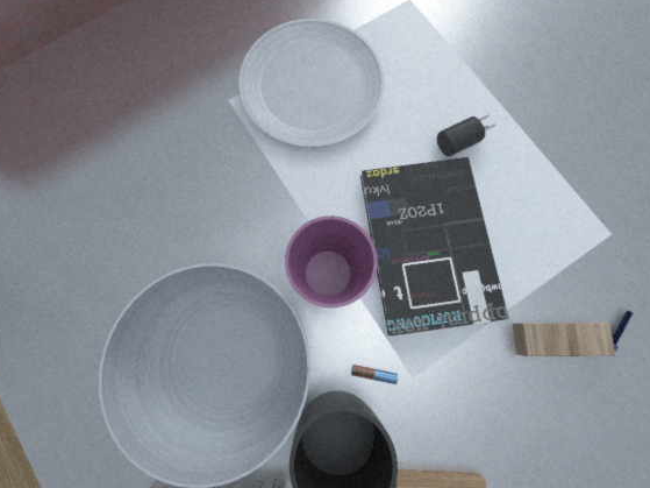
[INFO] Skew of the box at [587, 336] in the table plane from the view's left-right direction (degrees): 1
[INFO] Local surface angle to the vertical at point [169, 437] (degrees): 21
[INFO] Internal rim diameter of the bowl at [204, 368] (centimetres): 16
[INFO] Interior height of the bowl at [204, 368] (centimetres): 8
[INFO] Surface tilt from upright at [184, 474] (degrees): 3
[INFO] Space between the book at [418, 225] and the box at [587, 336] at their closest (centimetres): 1
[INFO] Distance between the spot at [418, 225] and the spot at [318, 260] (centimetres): 11
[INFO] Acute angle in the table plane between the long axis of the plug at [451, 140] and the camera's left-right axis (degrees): 26
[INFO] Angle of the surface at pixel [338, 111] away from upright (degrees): 90
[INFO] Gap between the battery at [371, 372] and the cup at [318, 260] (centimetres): 6
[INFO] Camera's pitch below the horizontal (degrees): 79
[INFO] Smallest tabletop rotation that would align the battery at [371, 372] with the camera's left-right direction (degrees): 11
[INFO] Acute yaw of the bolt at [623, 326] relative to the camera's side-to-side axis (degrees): 54
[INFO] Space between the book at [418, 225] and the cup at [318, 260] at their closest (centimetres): 2
